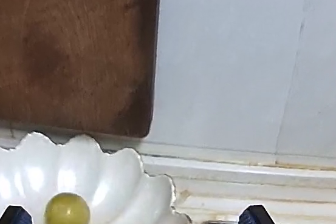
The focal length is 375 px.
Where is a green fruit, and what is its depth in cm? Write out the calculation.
Location: (67, 213)
Opposite edges: (44, 215), (90, 215)
Apparent span = 90 - 44 = 46 px
True span ≈ 5.0 cm
Depth = focal length · true span / apparent span = 375 · 5.0 / 46 = 40.8 cm
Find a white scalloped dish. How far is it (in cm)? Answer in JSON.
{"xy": [131, 178], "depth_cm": 41.7}
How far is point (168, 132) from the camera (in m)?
0.438
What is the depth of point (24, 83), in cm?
39.7
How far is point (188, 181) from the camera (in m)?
0.453
